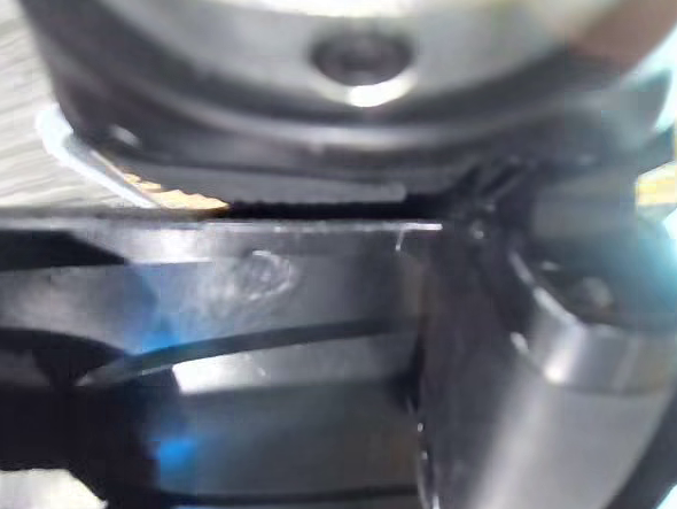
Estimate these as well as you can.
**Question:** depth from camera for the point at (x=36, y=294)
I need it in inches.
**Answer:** 4.8 inches

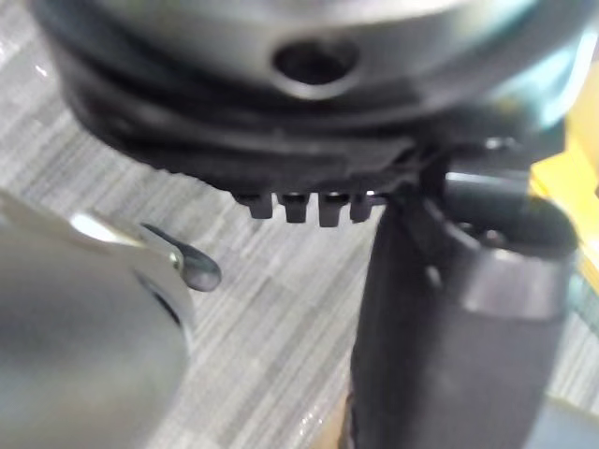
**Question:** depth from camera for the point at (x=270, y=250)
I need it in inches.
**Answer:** 22.9 inches

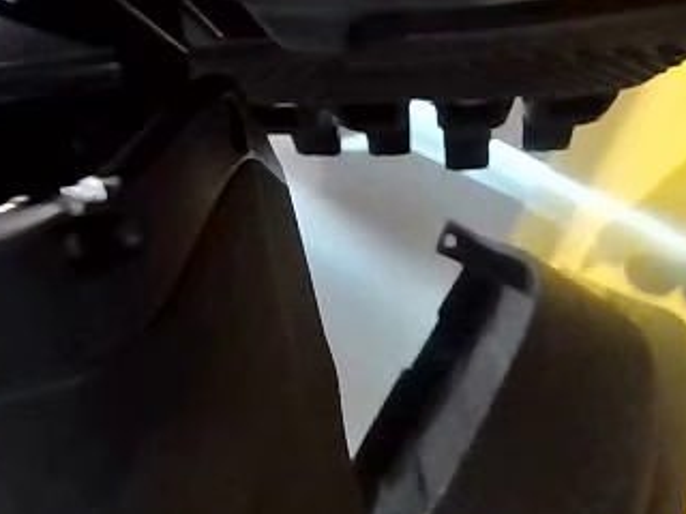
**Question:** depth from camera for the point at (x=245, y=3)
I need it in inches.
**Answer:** 2.5 inches

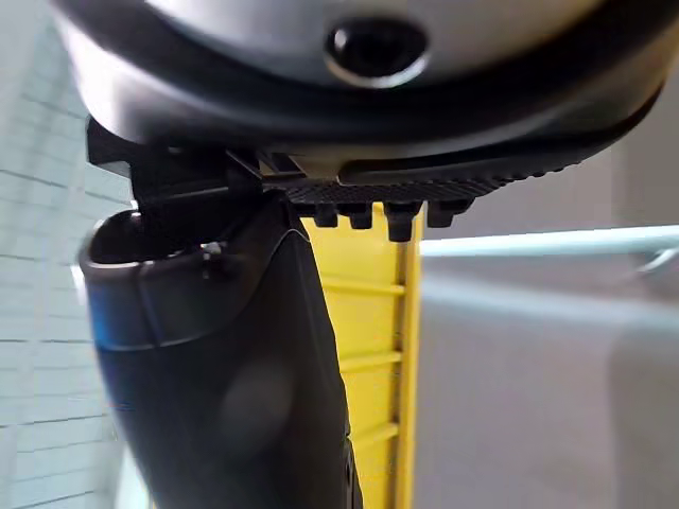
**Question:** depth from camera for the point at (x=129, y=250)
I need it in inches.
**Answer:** 2.4 inches

